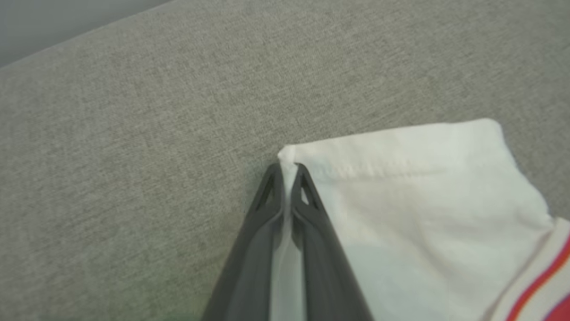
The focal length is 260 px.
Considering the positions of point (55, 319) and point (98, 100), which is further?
point (98, 100)

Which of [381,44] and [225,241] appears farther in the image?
[381,44]

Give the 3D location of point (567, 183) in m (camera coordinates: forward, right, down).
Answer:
(0.107, 0.121, 0.010)

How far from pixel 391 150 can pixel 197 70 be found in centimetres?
9.0

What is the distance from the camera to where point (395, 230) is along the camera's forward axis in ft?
0.315

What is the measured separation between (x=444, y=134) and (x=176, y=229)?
11.2 centimetres

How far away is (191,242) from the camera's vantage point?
9.2 cm

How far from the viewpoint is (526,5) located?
137mm

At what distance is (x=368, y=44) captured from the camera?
0.121 meters

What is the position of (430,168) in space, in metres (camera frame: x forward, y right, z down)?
(0.099, 0.056, 0.003)

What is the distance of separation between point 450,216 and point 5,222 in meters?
0.167

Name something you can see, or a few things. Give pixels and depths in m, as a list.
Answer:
- white sleeve (417,214): 0.096 m

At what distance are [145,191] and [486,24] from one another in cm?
18.0

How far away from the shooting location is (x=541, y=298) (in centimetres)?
8.9

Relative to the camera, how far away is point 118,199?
0.095 m

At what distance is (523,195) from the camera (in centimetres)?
10.0

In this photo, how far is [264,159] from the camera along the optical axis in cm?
10.2
